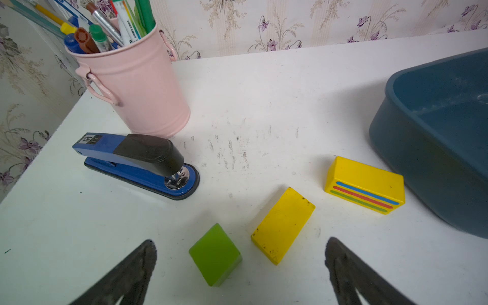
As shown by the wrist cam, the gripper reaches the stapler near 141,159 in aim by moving up.
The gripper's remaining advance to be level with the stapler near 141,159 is 6.9 cm.
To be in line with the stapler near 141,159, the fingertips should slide 8.8 cm left.
